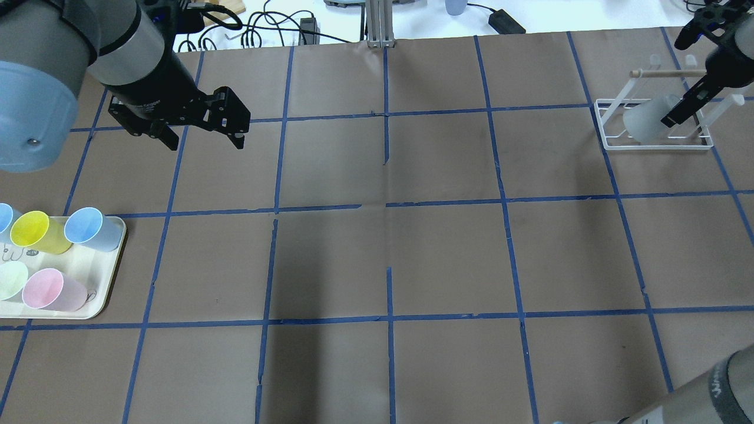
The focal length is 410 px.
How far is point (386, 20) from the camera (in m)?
0.988
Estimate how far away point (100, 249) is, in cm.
86.3
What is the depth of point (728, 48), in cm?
59.7
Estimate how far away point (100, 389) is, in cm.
76.2
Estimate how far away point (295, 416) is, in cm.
72.3
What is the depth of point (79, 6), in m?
0.286
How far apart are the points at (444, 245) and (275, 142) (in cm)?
45.9
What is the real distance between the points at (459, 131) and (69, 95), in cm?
78.9
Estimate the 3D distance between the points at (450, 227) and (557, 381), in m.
0.341
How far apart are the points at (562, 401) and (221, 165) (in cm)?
84.1
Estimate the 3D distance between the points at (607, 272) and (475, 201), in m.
0.288
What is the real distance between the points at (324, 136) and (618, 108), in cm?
66.2
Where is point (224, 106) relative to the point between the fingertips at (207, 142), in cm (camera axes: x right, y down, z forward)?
6.1, -2.2, -10.0
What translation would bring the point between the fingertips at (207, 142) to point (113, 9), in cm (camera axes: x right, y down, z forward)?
2.0, -6.8, -22.8
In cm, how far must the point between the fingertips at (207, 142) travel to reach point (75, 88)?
27.5
